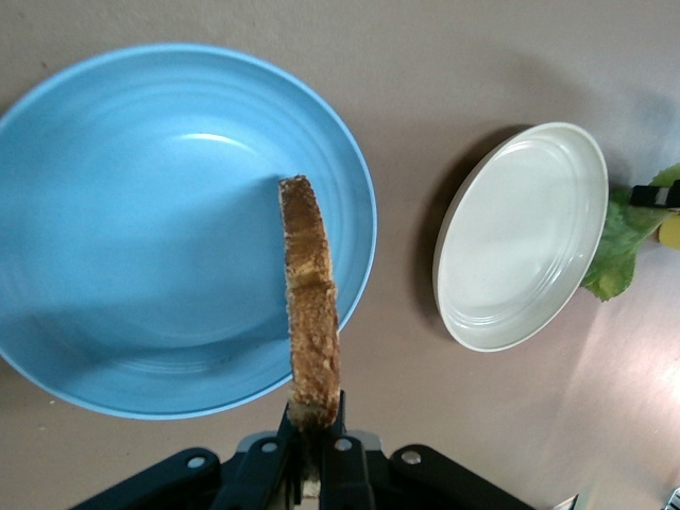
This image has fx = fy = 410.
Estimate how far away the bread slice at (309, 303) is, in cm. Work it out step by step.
Actual size ~ 1.5 cm
Edges: (288, 304), (334, 302)
Size in the image = sqrt((334 - 288)**2 + (304 - 302)**2) = 46 px
Distance = focal length * actual size / size in the image = 410 * 1.5 / 46 = 13.4 cm
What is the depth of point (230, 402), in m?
0.251
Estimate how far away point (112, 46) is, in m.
0.185
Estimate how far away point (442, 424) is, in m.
0.420
